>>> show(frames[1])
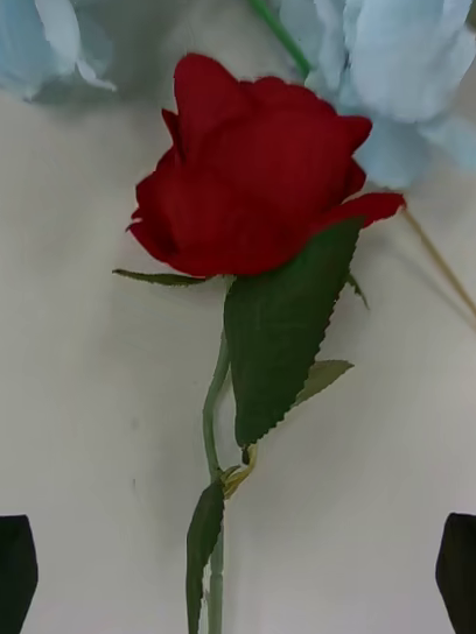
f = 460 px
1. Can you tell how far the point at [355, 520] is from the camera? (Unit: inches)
It's roughly 8.6in from the lens.
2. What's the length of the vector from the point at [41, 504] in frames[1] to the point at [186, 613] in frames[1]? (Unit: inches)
About 3.2in, straight-line.
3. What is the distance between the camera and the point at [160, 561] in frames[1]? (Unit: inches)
Around 7.8in.
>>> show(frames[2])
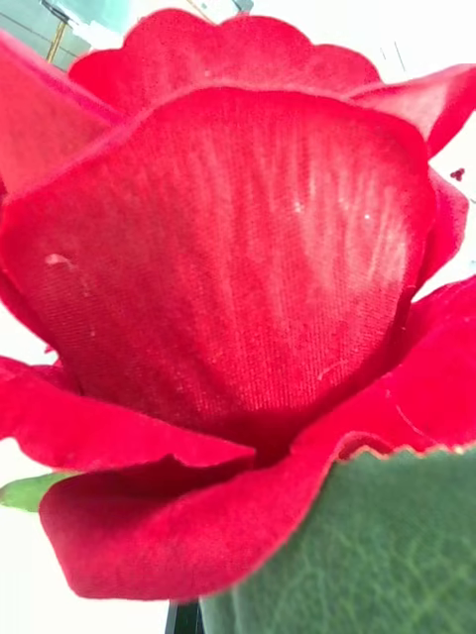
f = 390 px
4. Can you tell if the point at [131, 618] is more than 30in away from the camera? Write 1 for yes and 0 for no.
0
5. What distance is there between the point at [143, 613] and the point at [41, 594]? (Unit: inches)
4.3in or so.
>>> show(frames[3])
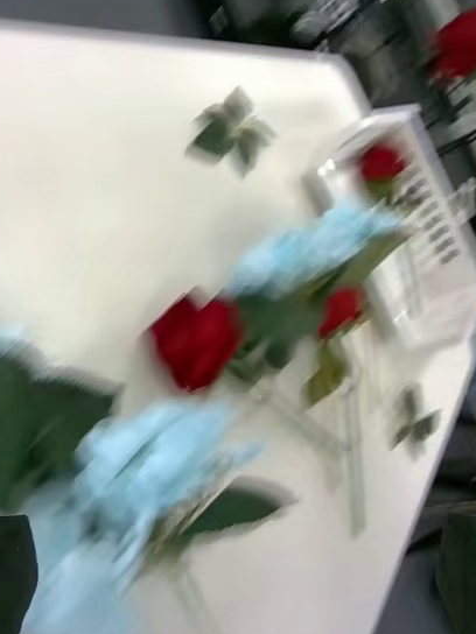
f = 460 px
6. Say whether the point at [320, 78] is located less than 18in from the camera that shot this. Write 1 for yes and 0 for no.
0
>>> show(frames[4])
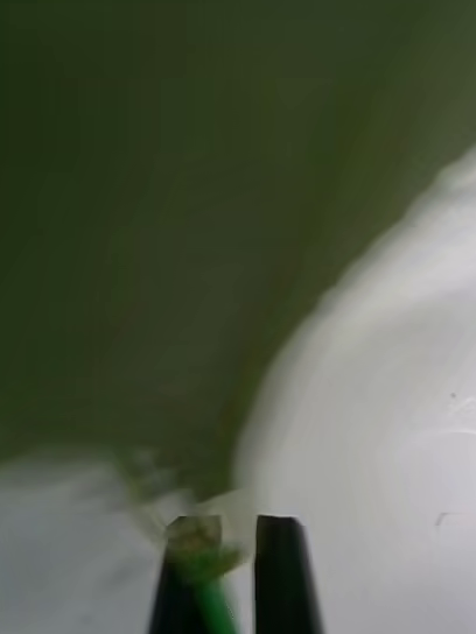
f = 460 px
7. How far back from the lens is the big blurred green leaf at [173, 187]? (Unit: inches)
5.3in.
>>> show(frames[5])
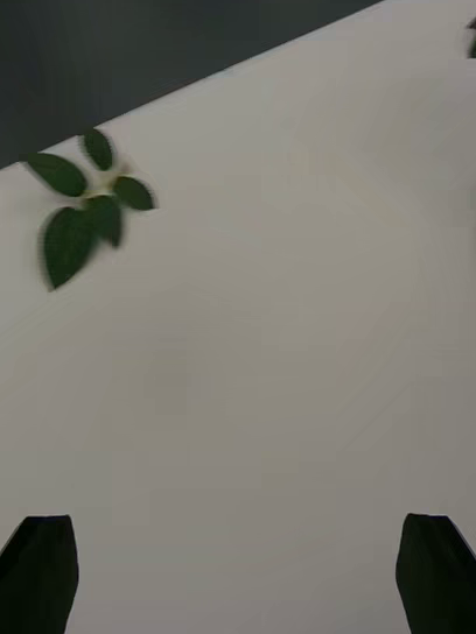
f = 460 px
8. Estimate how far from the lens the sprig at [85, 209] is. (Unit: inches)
It's about 15.8in away.
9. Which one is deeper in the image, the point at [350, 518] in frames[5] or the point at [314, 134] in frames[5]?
It would be the point at [314, 134] in frames[5].
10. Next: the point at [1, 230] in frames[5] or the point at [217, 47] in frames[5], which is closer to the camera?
The point at [1, 230] in frames[5] sits closer.
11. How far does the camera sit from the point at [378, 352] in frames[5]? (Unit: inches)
Estimated at 14.5in.
